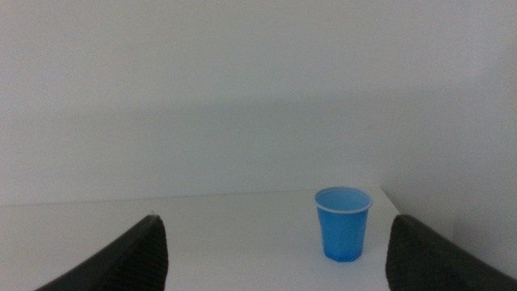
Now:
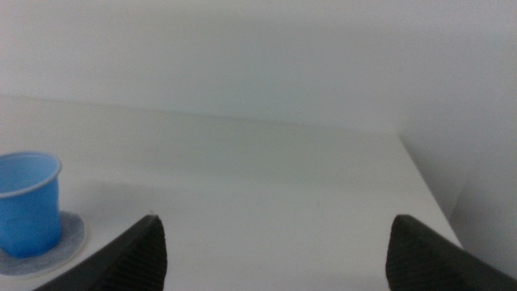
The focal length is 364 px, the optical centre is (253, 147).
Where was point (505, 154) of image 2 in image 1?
[480, 189]
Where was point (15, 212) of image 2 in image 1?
out of view
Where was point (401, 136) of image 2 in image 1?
[380, 185]
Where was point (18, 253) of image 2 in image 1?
out of view
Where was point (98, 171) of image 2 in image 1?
hidden
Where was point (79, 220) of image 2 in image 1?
out of view
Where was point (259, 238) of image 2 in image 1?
out of view
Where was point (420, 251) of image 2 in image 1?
on the gripper
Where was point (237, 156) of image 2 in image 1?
[226, 232]
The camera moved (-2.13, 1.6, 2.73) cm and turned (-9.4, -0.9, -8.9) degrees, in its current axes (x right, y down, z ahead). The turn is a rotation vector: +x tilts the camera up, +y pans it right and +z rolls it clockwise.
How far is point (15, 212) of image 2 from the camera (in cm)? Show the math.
In image 1: out of view, so can't triangulate
Estimated depth ~ 29.7 cm
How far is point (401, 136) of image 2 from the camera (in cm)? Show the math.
In image 1: (380, 185)
Lens distortion: small
With the camera's turn undone = (380, 185) rotated by (9.4, 0.9, 8.9) degrees = (383, 145)
Parallax in x = 383 - 401 = -18 px
Pixels from centre = 383 - 253 = 130 px
Depth = (focal length * move right - pixels from centre * move ahead) / parallax = (364 * (-2.13) - 130 * 2.73) / (-18) = (-775.32 - 354.9) / (-18) = -1130.22 / (-18) = 62.8 cm
